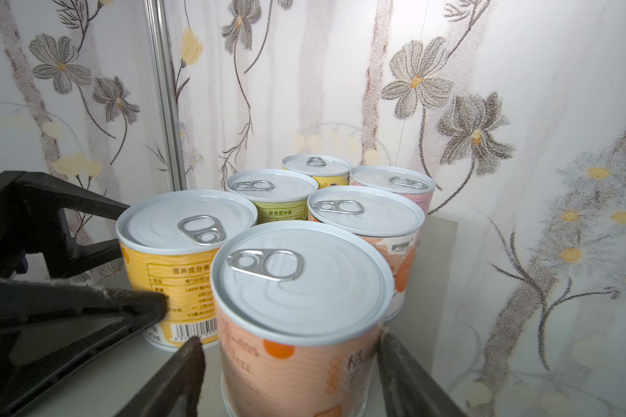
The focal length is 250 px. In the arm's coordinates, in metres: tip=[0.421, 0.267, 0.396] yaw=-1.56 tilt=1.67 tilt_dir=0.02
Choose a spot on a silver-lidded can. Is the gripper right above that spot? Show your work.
Silver-lidded can: at (173, 231)
Where the gripper would land: (287, 350)
Error right in the image ≈ -0.061 m
Error up in the image ≈ 0.049 m
Image right, in the arm's axes = (cos(yaw), sin(yaw)) = (cos(-1.56), sin(-1.56)) = (0.011, -1.000)
Image up, in the arm's axes = (-sin(yaw), cos(yaw)) = (1.000, 0.011)
Move = error right * image right + error up * image up = -0.061 * (0.011, -1.000) + 0.049 * (1.000, 0.011) = (0.048, 0.062) m
New position = tip + move = (0.421, 0.267) + (0.048, 0.062) = (0.469, 0.329) m
Distance to move = sqrt(0.048^2 + 0.062^2) = 0.078 m
Lined up (within 0.02 m)? 0.078 >= 0.02, so no
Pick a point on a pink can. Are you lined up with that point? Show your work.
Pink can: at (405, 182)
Where the gripper would land: (287, 350)
Error right in the image ≈ 0.106 m
Error up in the image ≈ 0.144 m
Image right, in the arm's axes = (cos(yaw), sin(yaw)) = (cos(-1.56), sin(-1.56)) = (0.011, -1.000)
Image up, in the arm's axes = (-sin(yaw), cos(yaw)) = (1.000, 0.011)
Move = error right * image right + error up * image up = 0.106 * (0.011, -1.000) + 0.144 * (1.000, 0.011) = (0.145, -0.104) m
New position = tip + move = (0.421, 0.267) + (0.145, -0.104) = (0.566, 0.163) m
Distance to move = sqrt(0.145^2 + (-0.104)^2) = 0.178 m
Lined up (within 0.02 m)? 0.178 >= 0.02, so no
